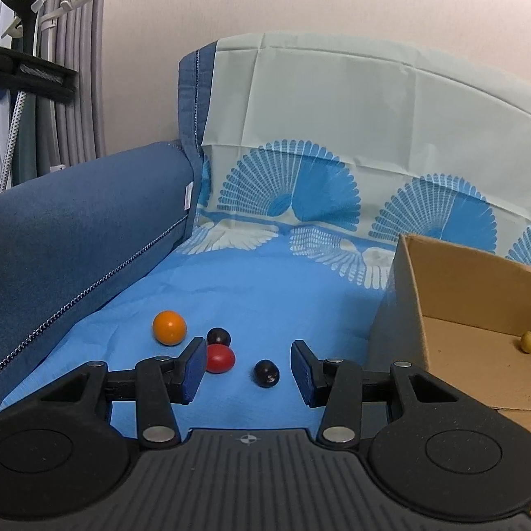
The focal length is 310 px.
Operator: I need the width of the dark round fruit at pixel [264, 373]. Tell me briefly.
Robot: roughly 0.028 metres
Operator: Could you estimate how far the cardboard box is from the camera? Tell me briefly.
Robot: Looks like 0.321 metres.
